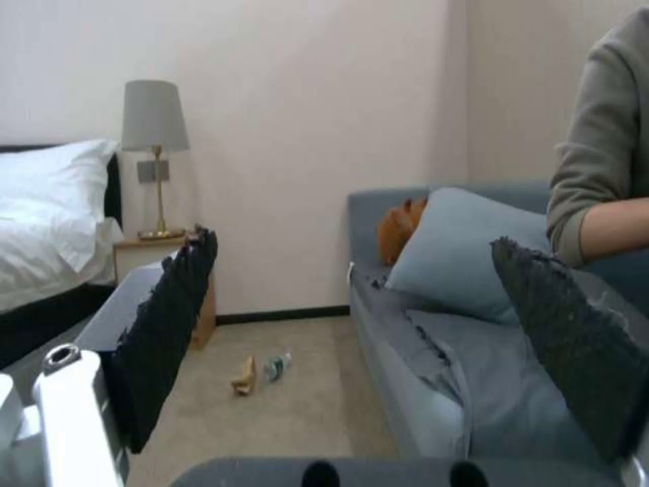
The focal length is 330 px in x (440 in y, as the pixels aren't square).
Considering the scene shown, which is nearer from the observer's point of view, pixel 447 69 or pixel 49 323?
pixel 49 323

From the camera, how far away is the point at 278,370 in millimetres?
1427

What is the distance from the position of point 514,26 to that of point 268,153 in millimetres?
1368

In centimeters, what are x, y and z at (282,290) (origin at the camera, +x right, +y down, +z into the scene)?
(-26.7, 21.6, 205.1)

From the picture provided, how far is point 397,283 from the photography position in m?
1.010

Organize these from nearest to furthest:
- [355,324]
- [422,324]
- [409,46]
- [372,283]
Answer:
[422,324], [372,283], [355,324], [409,46]

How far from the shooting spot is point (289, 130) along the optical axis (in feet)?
6.522

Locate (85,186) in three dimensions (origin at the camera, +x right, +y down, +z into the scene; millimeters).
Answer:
(-1232, -222, 1691)

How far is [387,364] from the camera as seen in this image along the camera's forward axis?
89.6cm

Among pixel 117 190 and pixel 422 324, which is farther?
pixel 117 190

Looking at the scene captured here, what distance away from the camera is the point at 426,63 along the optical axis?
2.011 m

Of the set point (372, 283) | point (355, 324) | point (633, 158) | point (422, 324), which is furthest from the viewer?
point (355, 324)

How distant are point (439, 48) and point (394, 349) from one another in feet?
5.532

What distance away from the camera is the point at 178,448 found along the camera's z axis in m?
1.053

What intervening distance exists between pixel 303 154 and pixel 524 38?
1.198 meters

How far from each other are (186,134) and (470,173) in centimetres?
168.2

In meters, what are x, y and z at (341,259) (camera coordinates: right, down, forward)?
(0.102, 0.071, 2.067)

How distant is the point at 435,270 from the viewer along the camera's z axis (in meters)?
0.963

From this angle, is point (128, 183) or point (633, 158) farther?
point (128, 183)

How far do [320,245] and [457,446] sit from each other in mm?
1549

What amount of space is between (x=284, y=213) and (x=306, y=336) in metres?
0.580

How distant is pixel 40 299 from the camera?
1263mm

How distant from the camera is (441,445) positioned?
56.7cm
